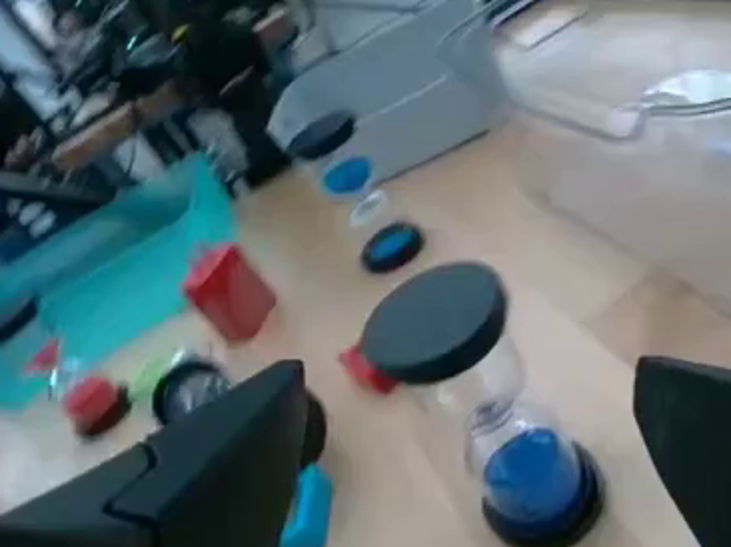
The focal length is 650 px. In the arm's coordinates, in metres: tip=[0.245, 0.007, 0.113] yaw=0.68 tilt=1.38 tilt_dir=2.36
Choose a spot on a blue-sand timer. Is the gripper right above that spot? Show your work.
Blue-sand timer: pixel (484, 402)
Where the gripper would land: below the image
Offset right in the image ~ -0.025 m
Offset up in the image ~ 0.071 m
Image right, in the arm's axes = (cos(yaw), sin(yaw)) = (cos(0.68), sin(0.68)) = (0.778, 0.629)
Image up, in the arm's axes = (-sin(yaw), cos(yaw)) = (-0.629, 0.778)
Move = offset right * image right + offset up * image up = -0.025 * (0.778, 0.629) + 0.071 * (-0.629, 0.778) = (-0.064, 0.040) m
New position = tip + move = (0.245, 0.007) + (-0.064, 0.040) = (0.181, 0.047) m
Length of the move = sqrt((-0.064)**2 + 0.040**2) = 0.075 m
Lined up (within 0.02 m)? 0.075 >= 0.02, so no
